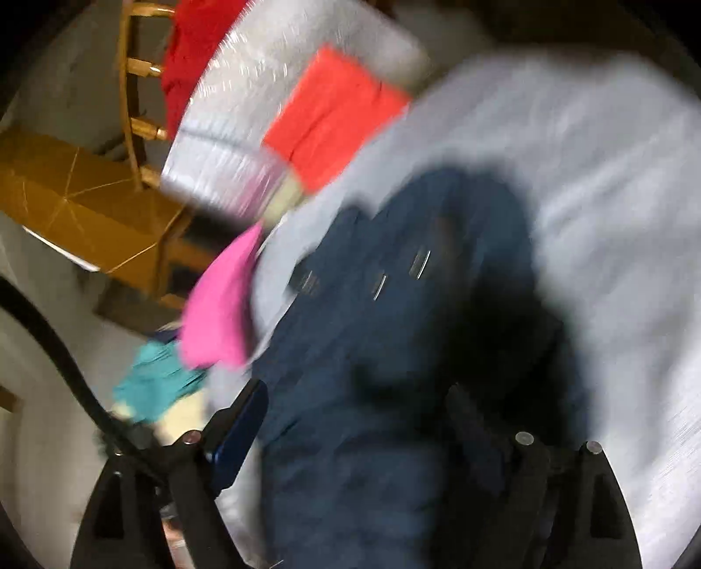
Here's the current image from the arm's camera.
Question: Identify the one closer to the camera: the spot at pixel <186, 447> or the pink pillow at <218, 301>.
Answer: spot at pixel <186, 447>

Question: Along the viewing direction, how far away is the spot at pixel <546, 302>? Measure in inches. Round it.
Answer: 5

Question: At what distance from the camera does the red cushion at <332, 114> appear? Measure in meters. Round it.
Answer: 0.59

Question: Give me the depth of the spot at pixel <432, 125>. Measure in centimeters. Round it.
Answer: 34

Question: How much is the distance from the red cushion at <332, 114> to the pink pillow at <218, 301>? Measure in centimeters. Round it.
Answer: 58

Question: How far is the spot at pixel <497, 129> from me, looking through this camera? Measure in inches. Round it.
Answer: 9

